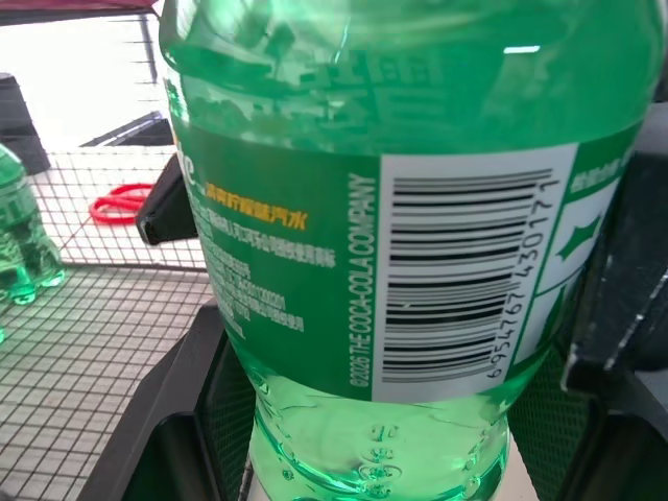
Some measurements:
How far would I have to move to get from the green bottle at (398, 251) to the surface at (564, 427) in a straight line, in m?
0.042

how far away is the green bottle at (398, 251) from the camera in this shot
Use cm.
5.1

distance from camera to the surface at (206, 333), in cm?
7.1

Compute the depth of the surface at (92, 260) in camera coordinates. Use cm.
39.0

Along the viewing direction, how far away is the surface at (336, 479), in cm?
7.2

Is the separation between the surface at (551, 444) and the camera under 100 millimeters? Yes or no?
yes

